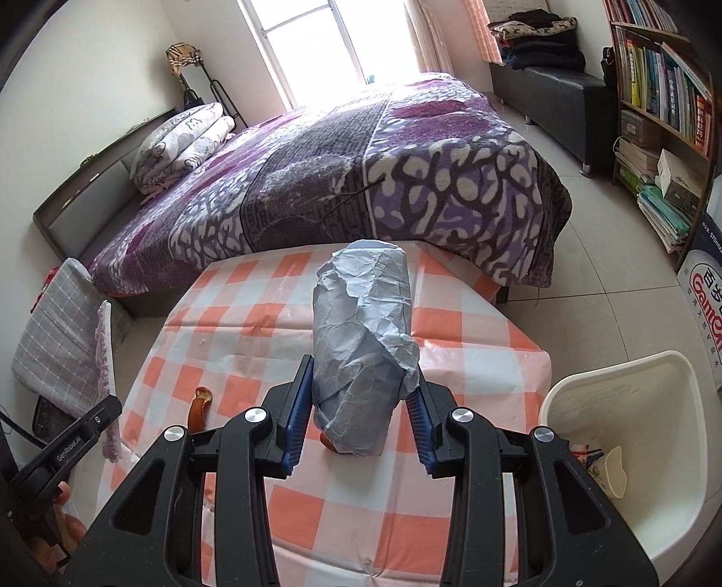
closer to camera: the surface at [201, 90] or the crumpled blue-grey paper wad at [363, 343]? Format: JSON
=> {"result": "crumpled blue-grey paper wad at [363, 343]"}
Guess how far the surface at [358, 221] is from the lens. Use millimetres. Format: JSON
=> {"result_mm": 437}
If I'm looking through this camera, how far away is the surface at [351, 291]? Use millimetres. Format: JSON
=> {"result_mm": 105}
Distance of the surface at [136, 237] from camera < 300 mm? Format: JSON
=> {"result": false}
